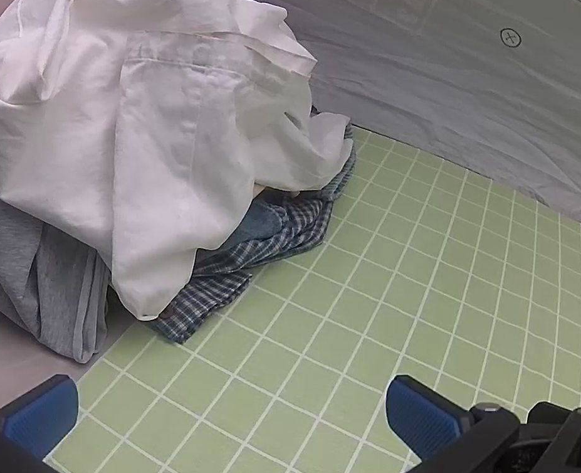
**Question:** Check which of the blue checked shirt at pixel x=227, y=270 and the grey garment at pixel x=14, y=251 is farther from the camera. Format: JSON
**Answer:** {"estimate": "blue checked shirt"}

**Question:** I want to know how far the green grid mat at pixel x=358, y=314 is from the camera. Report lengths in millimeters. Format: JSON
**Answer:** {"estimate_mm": 433}

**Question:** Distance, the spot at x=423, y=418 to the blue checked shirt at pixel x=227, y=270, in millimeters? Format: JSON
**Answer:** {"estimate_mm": 314}

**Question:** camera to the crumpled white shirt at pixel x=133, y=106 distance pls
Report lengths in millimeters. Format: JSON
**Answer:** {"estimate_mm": 330}

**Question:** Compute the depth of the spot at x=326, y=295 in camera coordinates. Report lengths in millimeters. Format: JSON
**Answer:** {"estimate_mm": 446}

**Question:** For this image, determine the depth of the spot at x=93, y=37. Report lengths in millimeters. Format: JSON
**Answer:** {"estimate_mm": 332}

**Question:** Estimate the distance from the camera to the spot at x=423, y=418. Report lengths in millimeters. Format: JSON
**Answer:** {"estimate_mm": 113}

